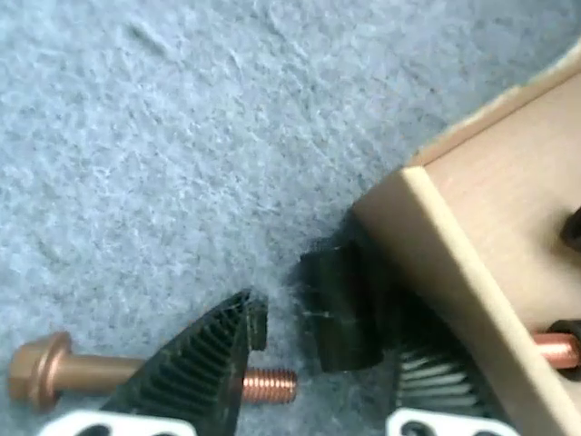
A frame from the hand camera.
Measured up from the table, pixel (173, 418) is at 4.6 cm.
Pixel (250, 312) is 1.5 cm above the table.
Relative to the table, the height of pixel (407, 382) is 4.2 cm.
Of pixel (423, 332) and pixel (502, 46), pixel (502, 46) is lower.
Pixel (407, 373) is 4.1 cm above the table.
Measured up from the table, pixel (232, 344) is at 2.5 cm.
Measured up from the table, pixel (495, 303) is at 5.3 cm.
